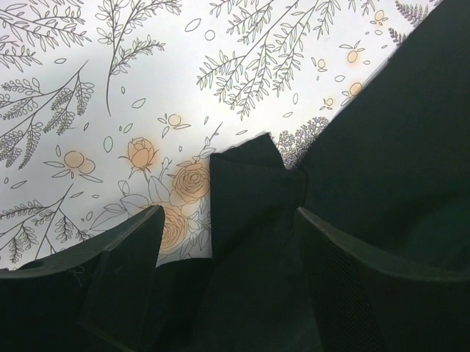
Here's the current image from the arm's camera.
Operator: If the hand keeps moving straight where it points, how far until the fingertips are level with the black shirt near (396, 132)?
Robot: 97 mm
Operator: Is the black shirt near (396, 132) positioned to the left or right of the gripper in this frame?
Robot: Right
